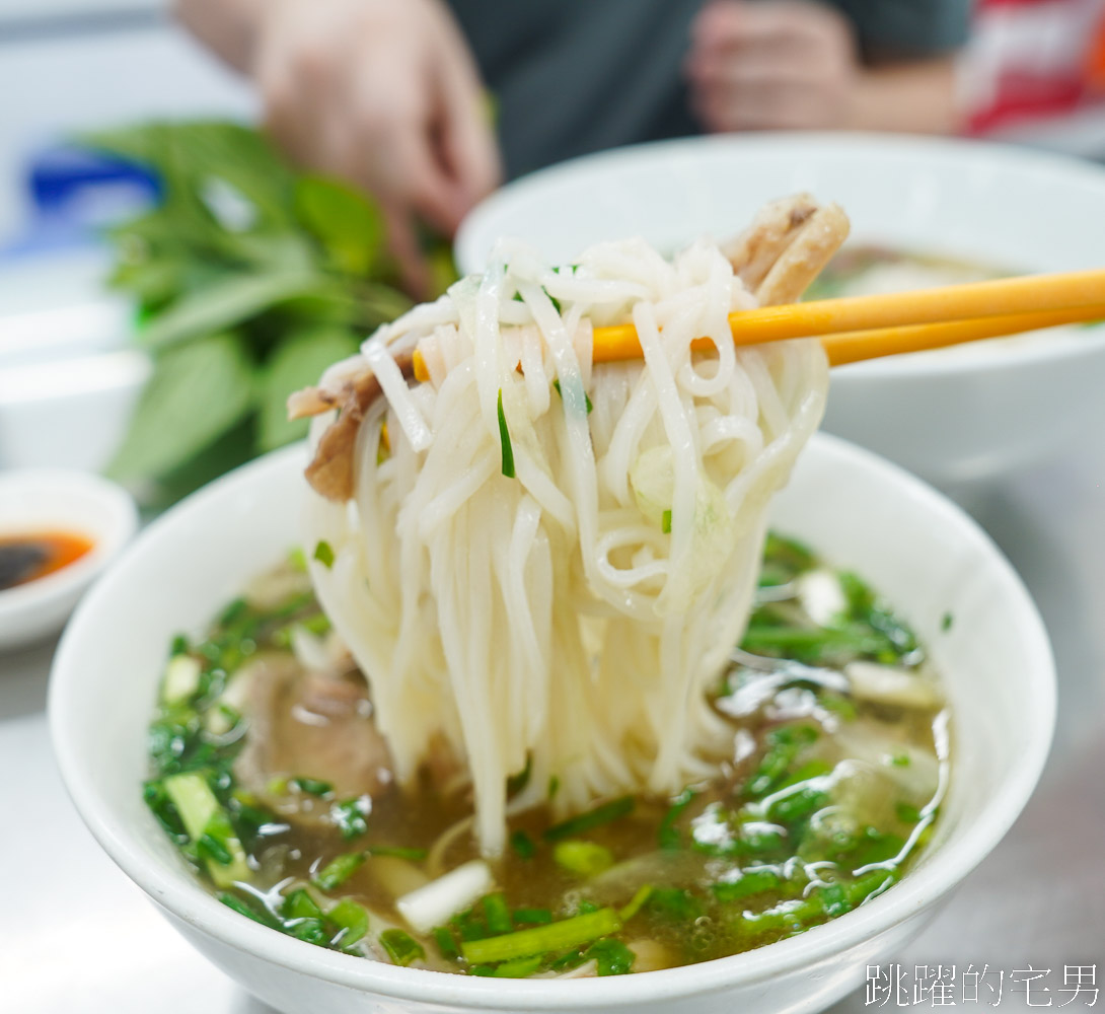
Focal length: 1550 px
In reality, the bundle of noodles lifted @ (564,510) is eighty-seven millimetres wide.
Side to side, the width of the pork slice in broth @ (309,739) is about thirty-three millimetres.
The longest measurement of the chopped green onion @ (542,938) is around twenty-eight millimetres.
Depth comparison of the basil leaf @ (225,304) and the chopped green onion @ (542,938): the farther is the basil leaf.
